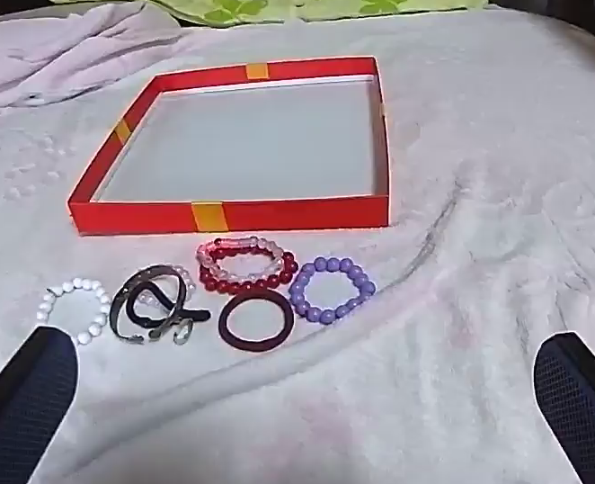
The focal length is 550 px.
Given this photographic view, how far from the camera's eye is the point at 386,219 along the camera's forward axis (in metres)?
0.42

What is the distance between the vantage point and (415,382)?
321 mm

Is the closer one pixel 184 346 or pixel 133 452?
pixel 133 452

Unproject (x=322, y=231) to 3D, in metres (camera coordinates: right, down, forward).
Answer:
(0.019, -0.008, 0.427)

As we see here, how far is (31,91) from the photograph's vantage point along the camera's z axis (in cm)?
74.4

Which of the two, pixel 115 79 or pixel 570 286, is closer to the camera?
pixel 570 286

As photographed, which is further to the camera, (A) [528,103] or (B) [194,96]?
(B) [194,96]

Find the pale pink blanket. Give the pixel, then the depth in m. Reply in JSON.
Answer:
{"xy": [518, 257], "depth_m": 0.381}

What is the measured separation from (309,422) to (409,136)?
1.034ft

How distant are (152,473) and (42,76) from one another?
655 mm

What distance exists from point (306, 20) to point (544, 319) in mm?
663

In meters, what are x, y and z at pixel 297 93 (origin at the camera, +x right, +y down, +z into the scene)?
(-0.001, -0.166, 0.605)

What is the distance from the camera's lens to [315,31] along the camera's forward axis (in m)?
0.79

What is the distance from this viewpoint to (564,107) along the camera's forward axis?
0.55m

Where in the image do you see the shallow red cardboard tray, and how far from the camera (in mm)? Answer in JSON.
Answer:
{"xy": [228, 217], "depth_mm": 424}

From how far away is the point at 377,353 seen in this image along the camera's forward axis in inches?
13.28

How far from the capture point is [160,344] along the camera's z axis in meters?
0.36

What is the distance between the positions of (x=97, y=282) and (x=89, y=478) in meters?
0.16

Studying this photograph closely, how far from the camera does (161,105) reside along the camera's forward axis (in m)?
0.62
